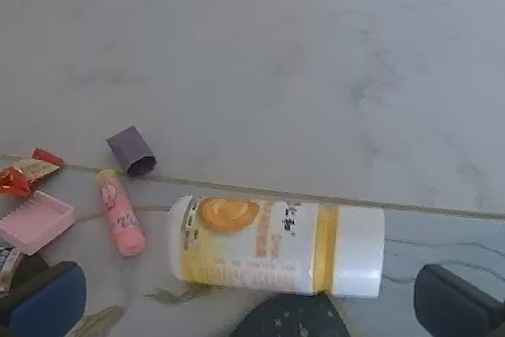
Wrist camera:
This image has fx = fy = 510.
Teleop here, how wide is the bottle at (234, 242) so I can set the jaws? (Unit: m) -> Looks like 0.044 m.
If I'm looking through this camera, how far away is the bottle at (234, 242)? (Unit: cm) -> 23.7 cm, roughly.
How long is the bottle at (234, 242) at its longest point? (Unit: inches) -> 4.0 in, roughly.
